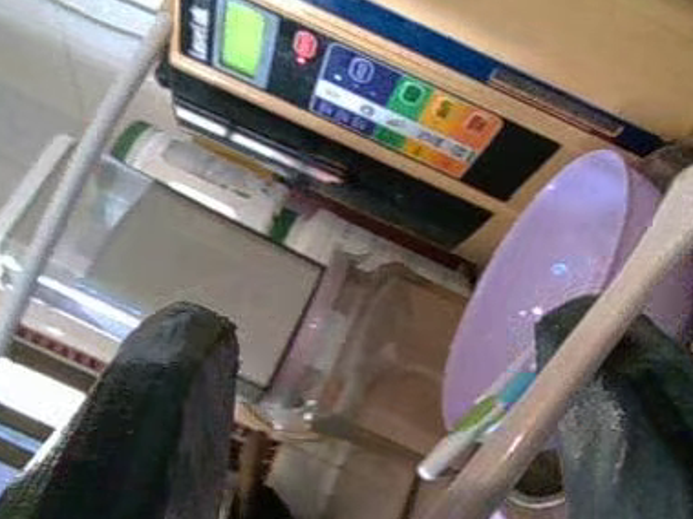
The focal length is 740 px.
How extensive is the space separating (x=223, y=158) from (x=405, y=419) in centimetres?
28.0

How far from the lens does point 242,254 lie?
1.625 feet

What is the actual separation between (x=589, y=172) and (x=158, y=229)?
283mm

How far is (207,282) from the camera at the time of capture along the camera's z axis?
48.4 centimetres

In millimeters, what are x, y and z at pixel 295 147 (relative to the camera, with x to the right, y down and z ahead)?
(-36, -77, 508)

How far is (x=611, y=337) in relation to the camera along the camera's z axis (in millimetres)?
82

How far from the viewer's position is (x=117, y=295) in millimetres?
476

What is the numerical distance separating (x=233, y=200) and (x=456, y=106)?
258 mm

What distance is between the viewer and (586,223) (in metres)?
0.352

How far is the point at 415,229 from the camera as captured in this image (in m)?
0.522

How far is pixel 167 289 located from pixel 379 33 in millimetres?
219

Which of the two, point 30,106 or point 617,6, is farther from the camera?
point 30,106

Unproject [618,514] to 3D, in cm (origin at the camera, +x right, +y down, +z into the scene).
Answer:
(2.9, 2.7, 7.7)

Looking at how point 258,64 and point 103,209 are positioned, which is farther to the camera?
point 103,209

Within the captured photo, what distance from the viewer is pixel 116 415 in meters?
0.068

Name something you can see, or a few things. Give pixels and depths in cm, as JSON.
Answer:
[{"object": "white handle", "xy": [551, 397], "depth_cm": 8.1}]

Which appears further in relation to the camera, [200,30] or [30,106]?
[30,106]

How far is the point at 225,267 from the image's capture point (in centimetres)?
49.0
